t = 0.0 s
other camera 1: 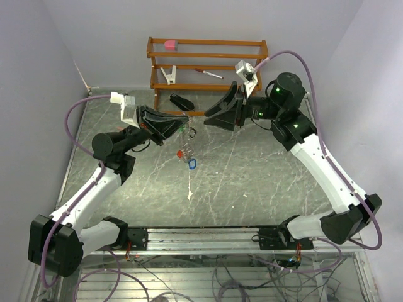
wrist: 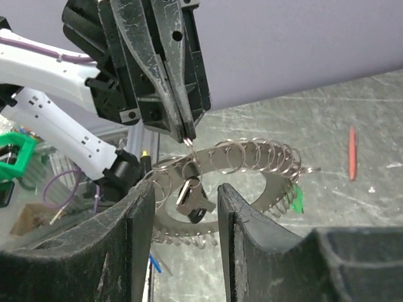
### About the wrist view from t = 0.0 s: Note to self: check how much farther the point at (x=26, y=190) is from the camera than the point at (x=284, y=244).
Looks like 74.0 cm.

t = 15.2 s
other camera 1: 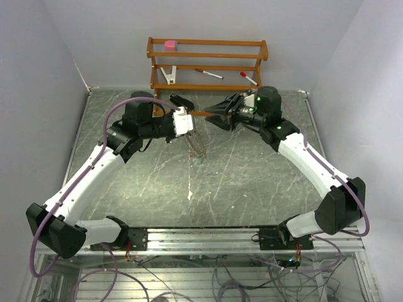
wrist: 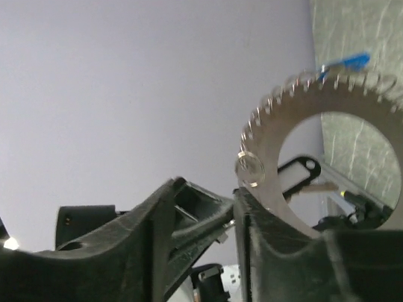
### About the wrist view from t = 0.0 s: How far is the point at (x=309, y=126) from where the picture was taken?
Estimated at 71.2 cm.

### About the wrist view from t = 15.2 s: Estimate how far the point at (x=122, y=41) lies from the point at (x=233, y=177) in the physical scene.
They're about 43.5 cm apart.

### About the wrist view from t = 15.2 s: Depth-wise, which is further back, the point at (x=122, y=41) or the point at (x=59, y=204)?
The point at (x=59, y=204) is further.

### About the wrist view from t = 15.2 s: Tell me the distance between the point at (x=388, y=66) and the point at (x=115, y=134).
It comes to 59.0 cm.

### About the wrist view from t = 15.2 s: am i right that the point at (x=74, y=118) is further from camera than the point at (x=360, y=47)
Yep

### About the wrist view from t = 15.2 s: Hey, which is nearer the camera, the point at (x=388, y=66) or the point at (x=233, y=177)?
That would be the point at (x=388, y=66).

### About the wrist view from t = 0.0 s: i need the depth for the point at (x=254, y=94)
Roughly 83.6 cm.

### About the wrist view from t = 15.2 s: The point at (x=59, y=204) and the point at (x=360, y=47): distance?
Estimated: 77.9 cm.

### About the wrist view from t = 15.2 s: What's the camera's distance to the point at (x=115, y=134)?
73.2 cm or so.

